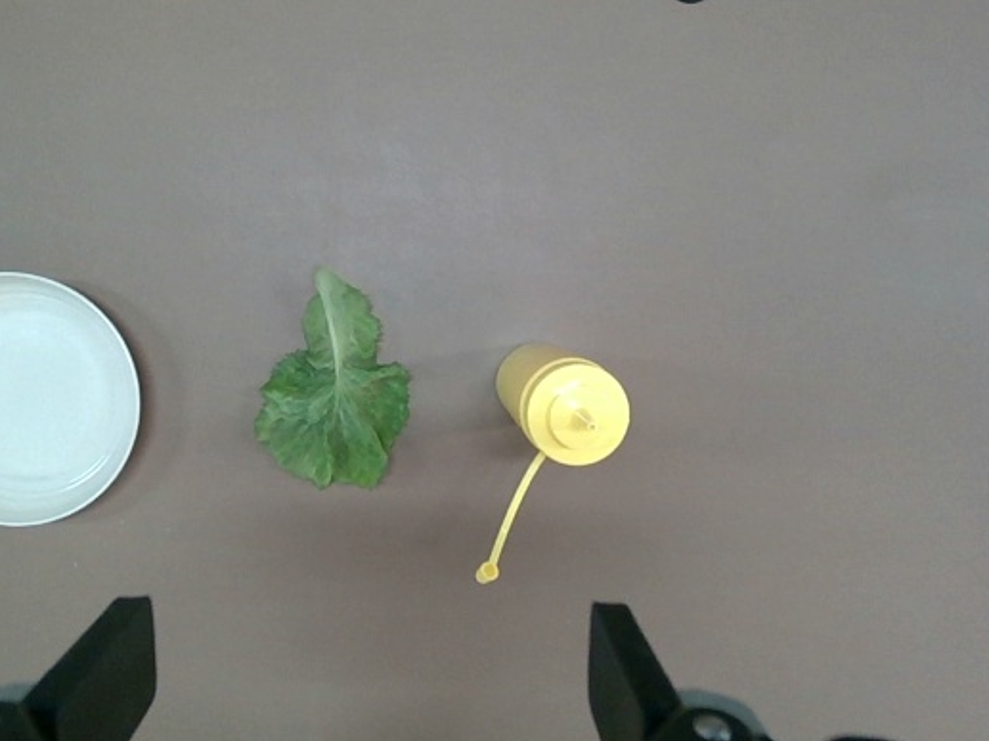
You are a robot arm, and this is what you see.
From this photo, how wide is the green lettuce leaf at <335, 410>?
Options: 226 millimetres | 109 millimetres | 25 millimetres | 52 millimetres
109 millimetres

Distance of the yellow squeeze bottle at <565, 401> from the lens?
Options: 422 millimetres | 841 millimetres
422 millimetres

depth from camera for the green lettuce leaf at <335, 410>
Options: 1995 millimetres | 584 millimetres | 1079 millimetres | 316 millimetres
584 millimetres

